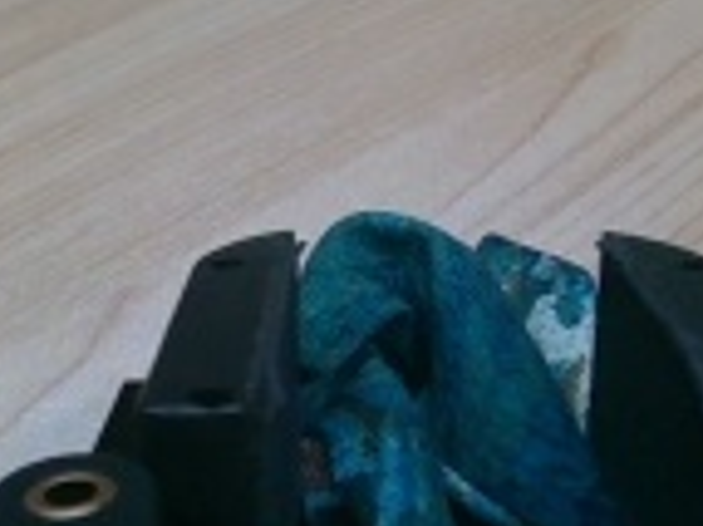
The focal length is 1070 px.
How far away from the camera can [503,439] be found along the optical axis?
0.390 feet

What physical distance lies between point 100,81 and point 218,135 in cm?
2.6

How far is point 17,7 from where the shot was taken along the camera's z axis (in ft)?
0.691

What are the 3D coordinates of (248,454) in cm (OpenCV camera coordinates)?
(-0.7, 1.3, 7.5)

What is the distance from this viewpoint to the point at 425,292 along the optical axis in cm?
13.4

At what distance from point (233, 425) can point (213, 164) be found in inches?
4.87

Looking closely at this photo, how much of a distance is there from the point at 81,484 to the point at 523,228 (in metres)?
0.132

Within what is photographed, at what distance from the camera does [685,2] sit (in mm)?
229

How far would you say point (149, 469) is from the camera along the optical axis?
0.073 metres

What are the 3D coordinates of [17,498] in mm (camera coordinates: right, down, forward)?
(-22, 15, 69)

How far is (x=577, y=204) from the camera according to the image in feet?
0.642

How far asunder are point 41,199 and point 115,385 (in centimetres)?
3.9

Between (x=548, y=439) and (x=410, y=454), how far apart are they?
0.065 feet

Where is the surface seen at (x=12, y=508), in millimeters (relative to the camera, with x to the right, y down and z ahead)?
(-22, 16, 68)

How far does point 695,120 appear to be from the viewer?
0.691ft

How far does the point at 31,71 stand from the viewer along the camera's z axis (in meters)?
0.202

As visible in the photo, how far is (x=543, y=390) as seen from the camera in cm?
12.3
